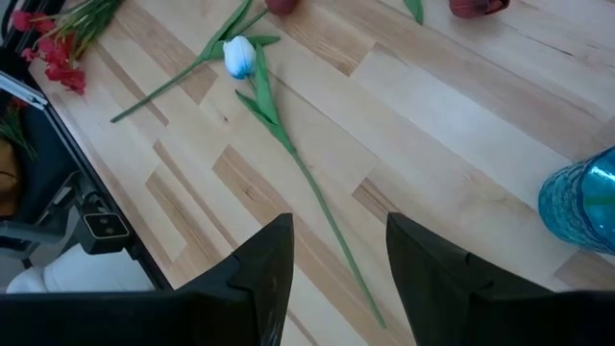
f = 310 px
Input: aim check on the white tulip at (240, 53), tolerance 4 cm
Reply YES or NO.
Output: NO
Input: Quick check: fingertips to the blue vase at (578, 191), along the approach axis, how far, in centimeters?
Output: 5.4 cm
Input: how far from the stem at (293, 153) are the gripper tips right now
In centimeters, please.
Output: 22.5 cm
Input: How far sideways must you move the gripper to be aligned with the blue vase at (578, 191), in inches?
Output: Right: 5.1 in
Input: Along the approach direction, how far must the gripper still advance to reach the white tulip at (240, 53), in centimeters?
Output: 26.7 cm
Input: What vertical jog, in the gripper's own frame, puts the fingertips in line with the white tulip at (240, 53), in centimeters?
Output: Up: 5.9 cm
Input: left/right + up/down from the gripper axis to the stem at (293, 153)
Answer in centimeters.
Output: Left: 3.1 cm and down: 4.0 cm
